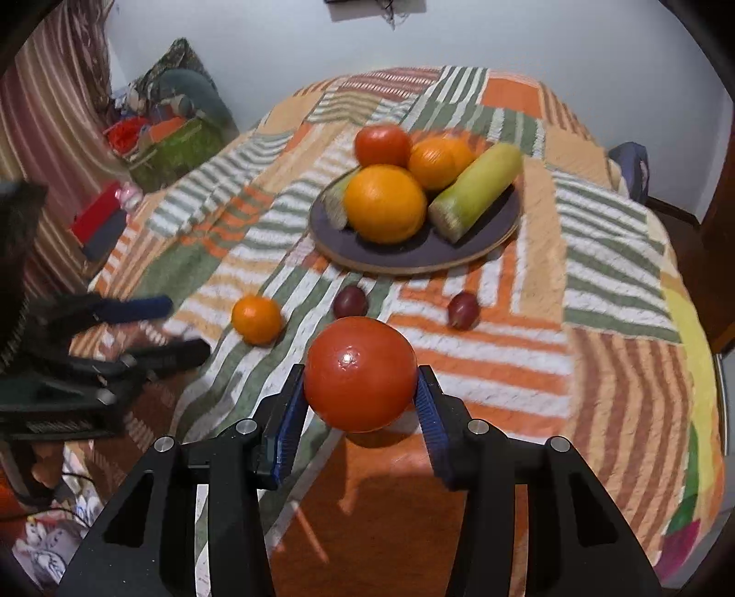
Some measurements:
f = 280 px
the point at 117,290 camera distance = 28.8 cm.
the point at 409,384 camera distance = 10.1 cm.
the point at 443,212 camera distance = 18.8 cm.
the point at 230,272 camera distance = 24.4 cm.
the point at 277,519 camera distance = 10.0 cm.
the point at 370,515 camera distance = 10.1 cm.
